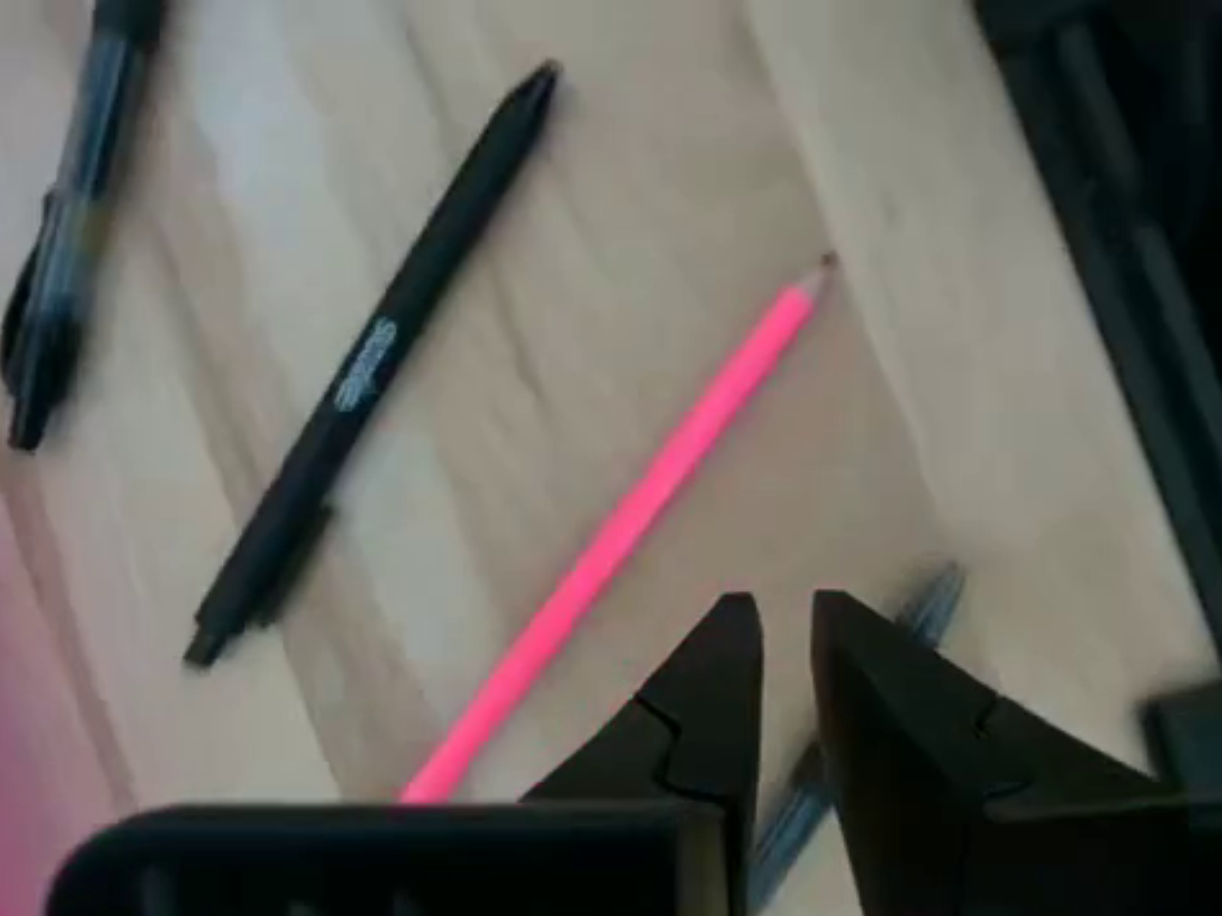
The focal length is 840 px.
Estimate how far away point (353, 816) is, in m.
0.035
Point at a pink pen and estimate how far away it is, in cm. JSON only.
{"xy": [749, 364], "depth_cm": 16.7}
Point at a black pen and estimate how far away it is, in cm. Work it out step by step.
Pixel: (291, 515)
Opposite edges: (206, 664), (553, 62)
Span in the image = √((553 - 206)² + (664 - 62)²) = 695 px
True span ≈ 14.0 cm
Distance = focal length · true span / span in the image = 840 · 14.0 / 695 = 16.9 cm
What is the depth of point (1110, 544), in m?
0.169
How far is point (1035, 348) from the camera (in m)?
0.170
